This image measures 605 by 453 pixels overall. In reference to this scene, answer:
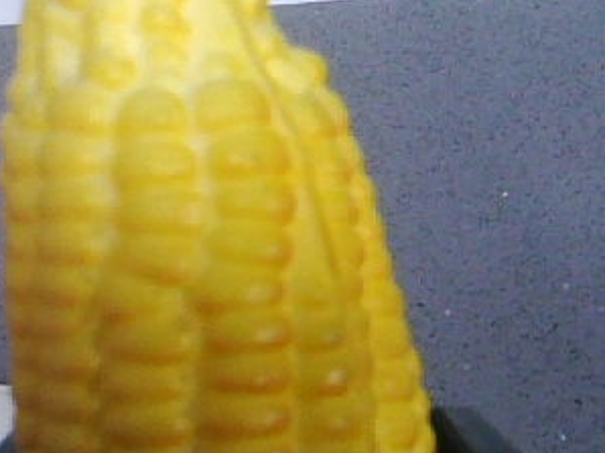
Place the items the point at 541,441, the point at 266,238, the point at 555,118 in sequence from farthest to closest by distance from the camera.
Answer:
the point at 555,118 → the point at 541,441 → the point at 266,238

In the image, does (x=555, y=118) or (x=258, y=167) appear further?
(x=555, y=118)

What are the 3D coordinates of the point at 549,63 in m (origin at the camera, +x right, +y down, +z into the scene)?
(0.158, -0.105, 0.658)

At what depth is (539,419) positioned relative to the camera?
1.627 ft

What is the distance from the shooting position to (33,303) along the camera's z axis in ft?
0.308

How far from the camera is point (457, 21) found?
680 millimetres

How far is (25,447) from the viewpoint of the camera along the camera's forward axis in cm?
9.7

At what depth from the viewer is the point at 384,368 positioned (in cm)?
10.1

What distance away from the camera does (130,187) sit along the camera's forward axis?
9.0 cm

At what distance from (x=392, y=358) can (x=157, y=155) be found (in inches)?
1.26

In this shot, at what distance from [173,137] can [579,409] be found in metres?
0.446

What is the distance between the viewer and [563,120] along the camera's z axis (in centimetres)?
62.6

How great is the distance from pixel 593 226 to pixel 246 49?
507 millimetres

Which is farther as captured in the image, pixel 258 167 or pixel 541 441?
pixel 541 441

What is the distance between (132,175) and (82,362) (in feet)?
0.059

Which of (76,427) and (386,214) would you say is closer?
(76,427)

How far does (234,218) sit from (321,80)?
0.023m

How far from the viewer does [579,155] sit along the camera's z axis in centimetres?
60.9

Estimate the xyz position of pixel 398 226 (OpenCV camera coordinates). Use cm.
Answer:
(5.4, 0.0, 56.7)

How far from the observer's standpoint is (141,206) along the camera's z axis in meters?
0.090

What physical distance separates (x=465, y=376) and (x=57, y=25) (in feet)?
1.433

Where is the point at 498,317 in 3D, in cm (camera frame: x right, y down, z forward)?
(10.2, 4.8, 53.2)

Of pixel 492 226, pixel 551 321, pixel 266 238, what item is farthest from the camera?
pixel 492 226
